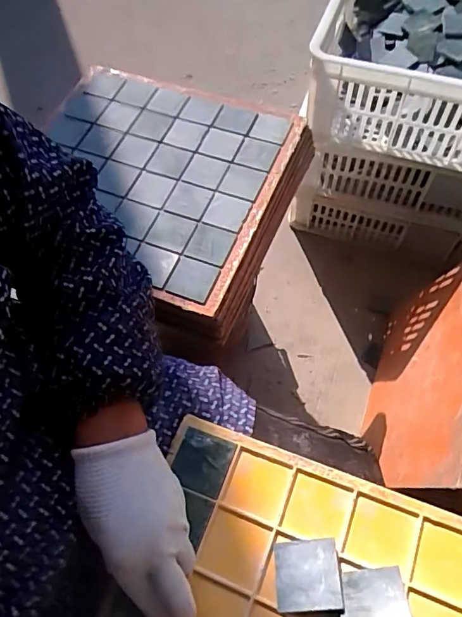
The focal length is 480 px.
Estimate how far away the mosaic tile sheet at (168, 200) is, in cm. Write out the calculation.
Edges: (48, 123), (249, 214)
True span ~ 28.9 cm
Span in the image = sqrt((249 - 48)**2 + (214 - 123)**2) = 221 px
Depth = focal length * true span / span in the image = 480 * 28.9 / 221 = 62.8 cm
